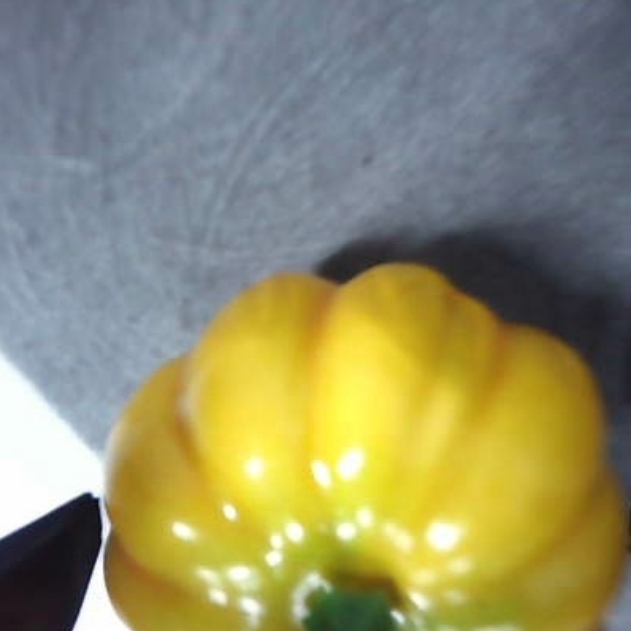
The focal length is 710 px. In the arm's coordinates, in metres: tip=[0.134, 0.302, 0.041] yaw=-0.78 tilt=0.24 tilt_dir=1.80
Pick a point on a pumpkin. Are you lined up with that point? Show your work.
Pumpkin: at (359, 487)
Going straight down, the gripper lands at: (370, 514)
Offset right in the image ≈ 0.004 m
Offset up in the image ≈ 0.020 m
Image right, in the arm's axes = (cos(yaw), sin(yaw)) = (cos(-0.78), sin(-0.78)) = (0.711, -0.703)
Image up, in the arm's axes = (-sin(yaw), cos(yaw)) = (0.703, 0.711)
Move = offset right · image right + offset up · image up = 0.004 · (0.711, -0.703) + 0.020 · (0.703, 0.711) = (0.017, 0.011) m
Target = tip + move = (0.134, 0.302) + (0.017, 0.011) = (0.151, 0.313) m
Length of the move = √(0.017² + 0.011²) = 0.02025 m
Lined up (within 0.02 m)? 0.02025 ≥ 0.02, so no
